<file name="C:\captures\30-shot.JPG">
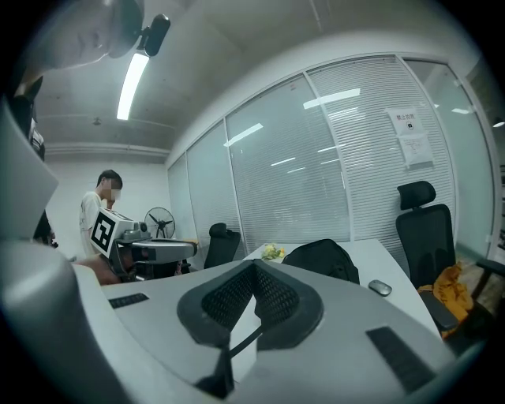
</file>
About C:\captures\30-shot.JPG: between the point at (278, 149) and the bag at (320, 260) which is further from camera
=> point at (278, 149)
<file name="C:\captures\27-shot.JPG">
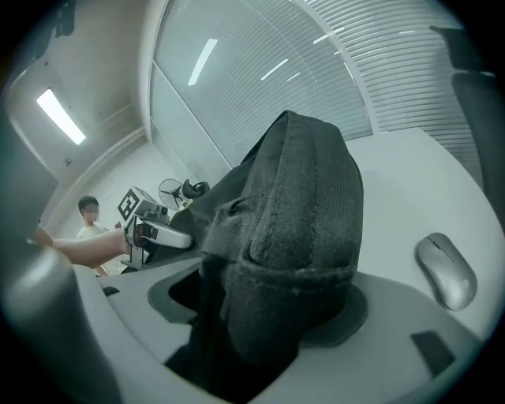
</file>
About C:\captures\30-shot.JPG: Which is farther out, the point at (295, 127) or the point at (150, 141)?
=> point at (150, 141)
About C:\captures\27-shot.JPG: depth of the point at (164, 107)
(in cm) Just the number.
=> 108.3
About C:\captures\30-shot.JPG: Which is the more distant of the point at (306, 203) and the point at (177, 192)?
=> point at (177, 192)
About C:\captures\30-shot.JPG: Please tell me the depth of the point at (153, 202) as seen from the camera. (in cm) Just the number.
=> 242.0
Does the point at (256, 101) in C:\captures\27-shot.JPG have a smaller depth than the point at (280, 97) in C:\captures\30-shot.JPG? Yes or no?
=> yes
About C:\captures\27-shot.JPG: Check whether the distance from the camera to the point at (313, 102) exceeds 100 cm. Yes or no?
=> no
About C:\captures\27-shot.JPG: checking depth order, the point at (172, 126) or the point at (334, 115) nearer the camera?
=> point at (334, 115)
